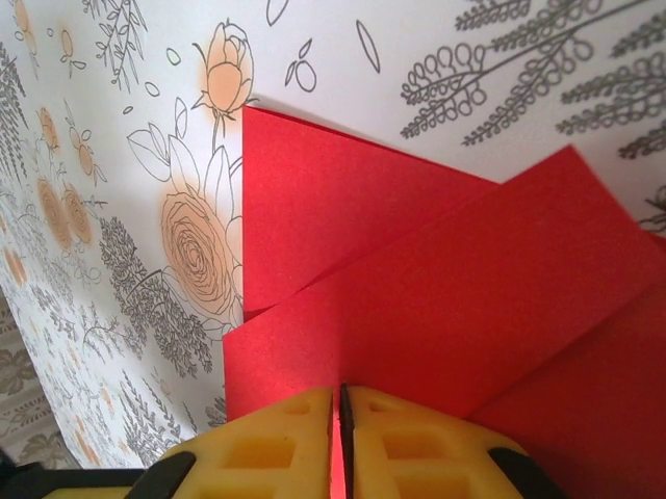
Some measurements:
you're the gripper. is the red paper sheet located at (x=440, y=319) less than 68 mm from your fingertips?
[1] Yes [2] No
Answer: 1
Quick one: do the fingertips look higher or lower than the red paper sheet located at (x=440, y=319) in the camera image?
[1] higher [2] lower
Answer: 2
